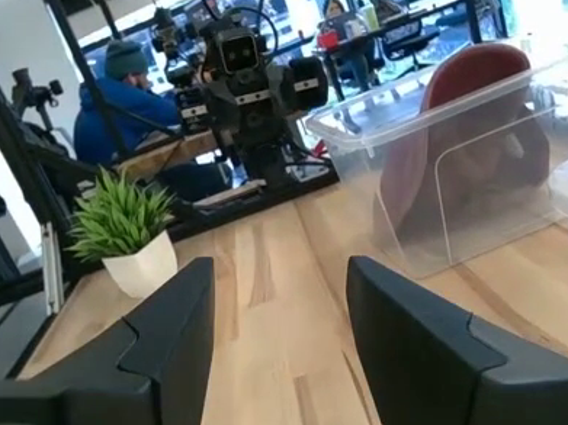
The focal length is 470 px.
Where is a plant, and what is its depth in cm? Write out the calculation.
Pixel: (122, 216)
Endpoints: (79, 211), (161, 230)
Span in pixels = √((161 − 79)² + (230 − 211)²) = 84 px
Real span ≈ 10.5 cm
Distance = focal length × real span ÷ span in pixels = 470 × 10.5 ÷ 84 = 58.8 cm
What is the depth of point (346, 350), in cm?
38.5
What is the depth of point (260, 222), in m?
0.714
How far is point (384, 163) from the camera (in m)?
0.393
